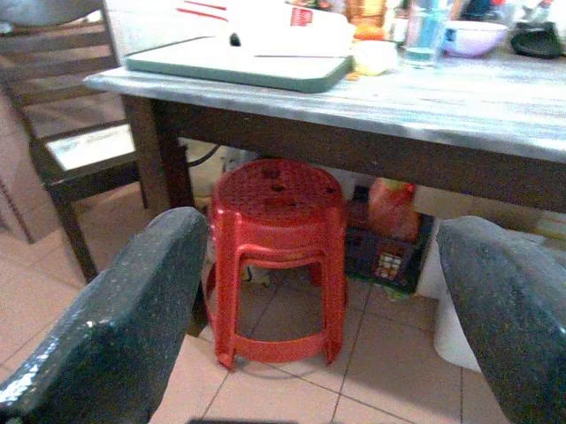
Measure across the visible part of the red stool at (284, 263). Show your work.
Physical span ≈ 28.0 cm
Opposite edges: (214, 264), (343, 263)
Apparent span = √((343 - 214)² + (264 - 263)²) = 129 px
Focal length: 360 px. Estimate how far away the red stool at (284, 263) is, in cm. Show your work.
Depth = focal length × physical span / apparent span = 360 × 28.0 / 129 = 78.1 cm
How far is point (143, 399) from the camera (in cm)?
6.8
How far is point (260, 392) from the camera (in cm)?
89.0
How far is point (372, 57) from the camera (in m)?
0.625
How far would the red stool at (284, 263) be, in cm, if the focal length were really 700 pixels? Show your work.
Depth = focal length × physical span / apparent span = 700 × 28.0 / 129 = 151.9 cm
